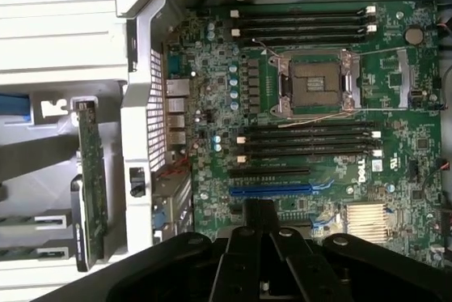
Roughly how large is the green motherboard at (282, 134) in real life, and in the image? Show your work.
Actual span: about 30.1 cm
Edge pixels: (170, 135), (440, 133)
Span in the image = sqrt((440 - 170)^2 + (135 - 133)^2) = 270 px
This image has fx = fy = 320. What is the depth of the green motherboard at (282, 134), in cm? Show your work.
Depth = focal length * actual span / span in the image = 320 * 30.1 / 270 = 35.7 cm
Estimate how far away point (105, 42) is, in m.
0.379
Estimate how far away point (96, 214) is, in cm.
32.3
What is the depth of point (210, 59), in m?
0.357
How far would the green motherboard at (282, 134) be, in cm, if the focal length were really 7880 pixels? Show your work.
Depth = focal length * actual span / span in the image = 7880 * 30.1 / 270 = 878.5 cm
